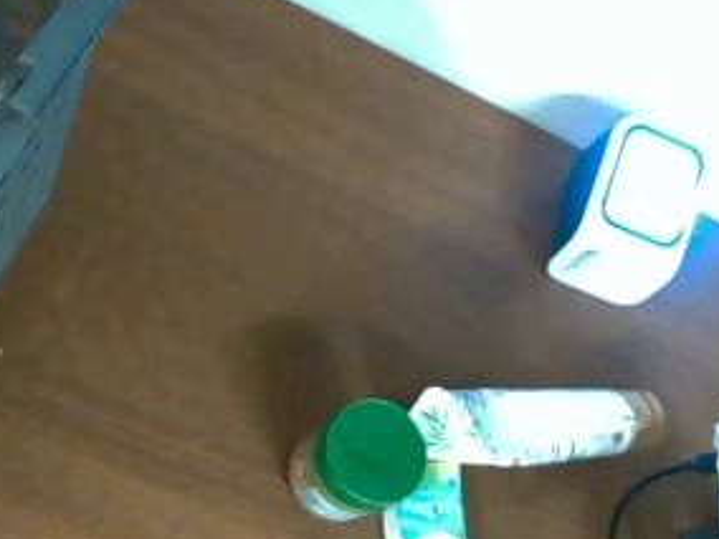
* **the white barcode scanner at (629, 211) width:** 10.5 cm.
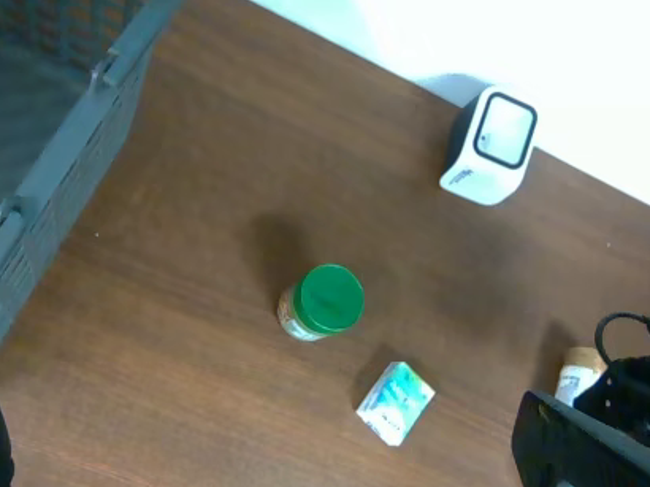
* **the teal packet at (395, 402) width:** 5.4 cm.
